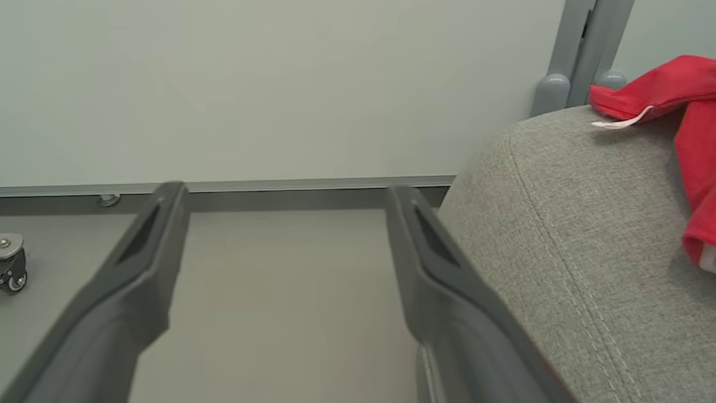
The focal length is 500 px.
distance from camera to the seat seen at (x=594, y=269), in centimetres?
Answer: It's roughly 28 centimetres from the lens.
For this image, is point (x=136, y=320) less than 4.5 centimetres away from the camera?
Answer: no
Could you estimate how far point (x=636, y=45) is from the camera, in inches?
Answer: It's about 25 inches away.
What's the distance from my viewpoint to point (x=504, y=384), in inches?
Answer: Around 3 inches.
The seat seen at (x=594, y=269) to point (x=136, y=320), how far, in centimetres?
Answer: Estimated: 26 centimetres.
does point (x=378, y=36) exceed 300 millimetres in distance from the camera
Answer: yes
